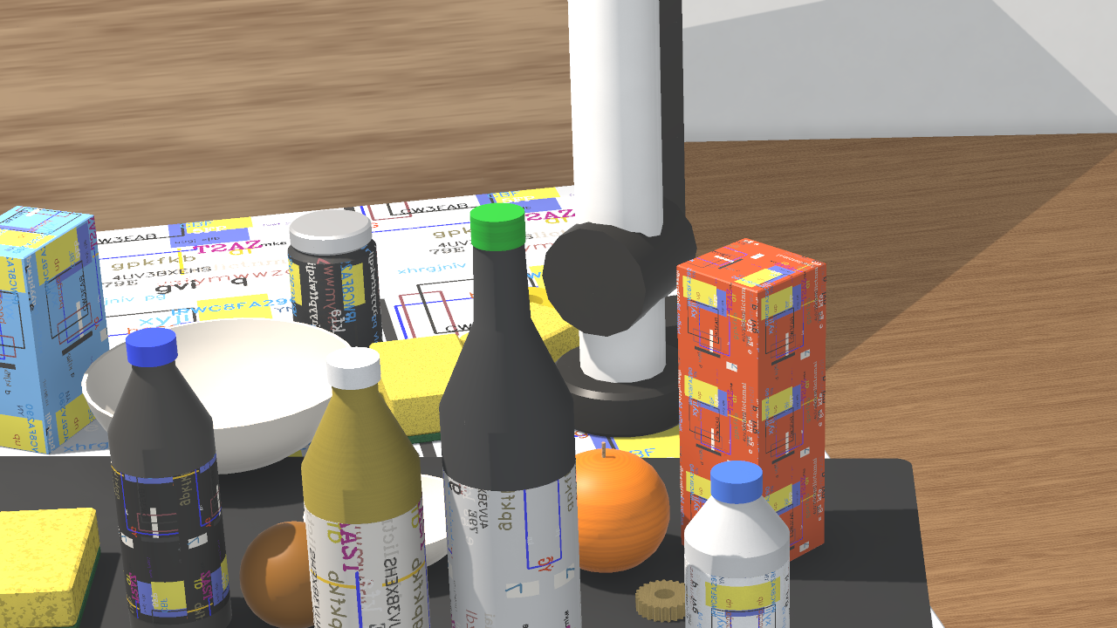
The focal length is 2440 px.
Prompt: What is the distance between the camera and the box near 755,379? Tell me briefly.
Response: It's about 151 cm away.

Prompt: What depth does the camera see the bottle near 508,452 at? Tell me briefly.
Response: Maybe 134 cm.

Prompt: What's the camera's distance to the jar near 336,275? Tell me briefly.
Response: Around 181 cm.

